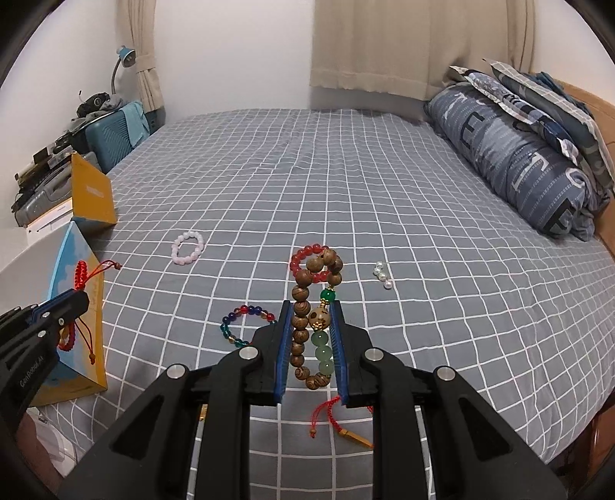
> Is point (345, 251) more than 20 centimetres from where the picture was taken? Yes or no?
Yes.
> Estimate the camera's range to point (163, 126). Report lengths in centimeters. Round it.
96 centimetres.
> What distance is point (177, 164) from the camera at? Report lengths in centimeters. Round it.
68 centimetres.
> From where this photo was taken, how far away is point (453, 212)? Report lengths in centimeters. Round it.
49 centimetres.
